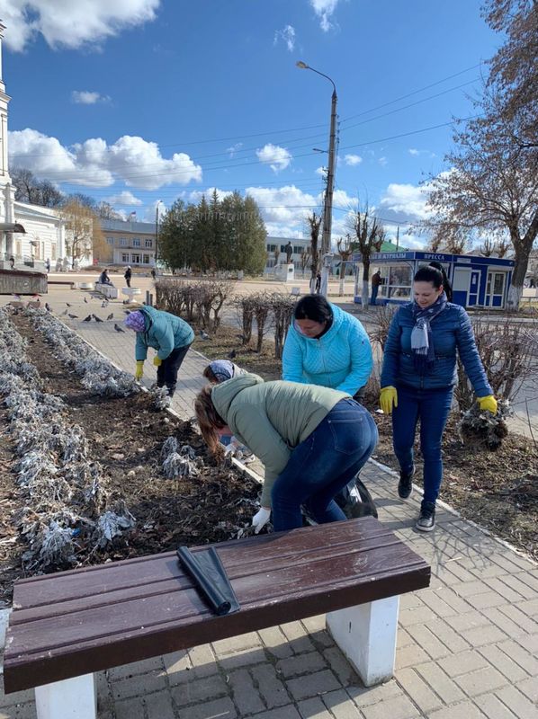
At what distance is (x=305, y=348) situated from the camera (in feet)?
10.4

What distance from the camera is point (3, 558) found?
277 cm

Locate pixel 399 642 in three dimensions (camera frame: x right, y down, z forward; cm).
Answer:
(56, 122, 230)

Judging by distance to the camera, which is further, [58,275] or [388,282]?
[58,275]

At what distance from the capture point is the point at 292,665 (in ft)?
7.06

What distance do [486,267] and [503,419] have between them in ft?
70.4

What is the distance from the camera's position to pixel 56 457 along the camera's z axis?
3910mm

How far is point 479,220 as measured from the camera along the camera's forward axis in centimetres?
2217

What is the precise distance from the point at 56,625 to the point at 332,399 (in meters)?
1.28

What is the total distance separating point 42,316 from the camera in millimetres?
12289

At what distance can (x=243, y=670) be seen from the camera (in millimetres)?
2113

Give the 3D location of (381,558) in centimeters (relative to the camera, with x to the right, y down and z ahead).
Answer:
(44, 77, 205)

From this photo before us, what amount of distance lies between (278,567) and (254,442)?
1.61 ft

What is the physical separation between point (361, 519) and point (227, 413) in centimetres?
79

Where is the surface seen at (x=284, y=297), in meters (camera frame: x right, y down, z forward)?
(0.28, -1.11, 9.45)

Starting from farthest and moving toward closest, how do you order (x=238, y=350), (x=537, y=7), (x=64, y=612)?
(x=537, y=7), (x=238, y=350), (x=64, y=612)

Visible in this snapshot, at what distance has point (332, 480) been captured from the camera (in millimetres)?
2326

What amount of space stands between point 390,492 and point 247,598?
7.28 ft

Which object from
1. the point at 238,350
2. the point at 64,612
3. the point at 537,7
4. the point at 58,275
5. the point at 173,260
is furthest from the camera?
the point at 173,260

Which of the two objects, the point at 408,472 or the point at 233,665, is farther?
the point at 408,472

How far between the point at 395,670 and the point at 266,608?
78 cm

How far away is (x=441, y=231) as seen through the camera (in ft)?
75.5

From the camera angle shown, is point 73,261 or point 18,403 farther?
point 73,261
